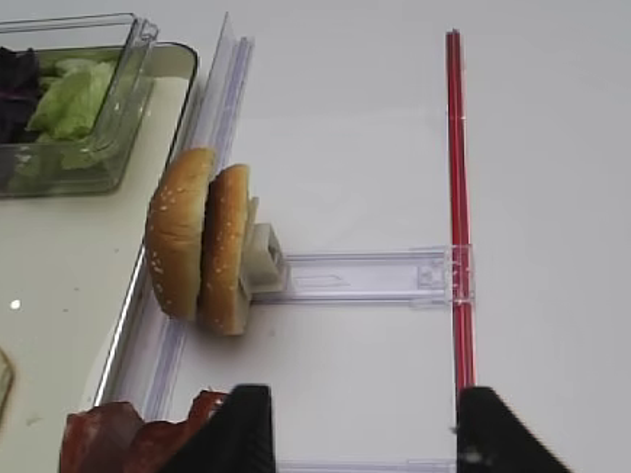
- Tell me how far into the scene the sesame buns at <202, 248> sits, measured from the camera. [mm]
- 352 millimeters
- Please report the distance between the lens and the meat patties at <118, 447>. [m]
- 0.313 meters
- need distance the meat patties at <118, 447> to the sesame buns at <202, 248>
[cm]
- 9.8 centimeters
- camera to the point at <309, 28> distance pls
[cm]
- 56.7 centimeters
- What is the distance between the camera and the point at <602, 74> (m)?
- 0.487 meters
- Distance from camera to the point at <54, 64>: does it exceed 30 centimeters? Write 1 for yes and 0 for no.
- 1
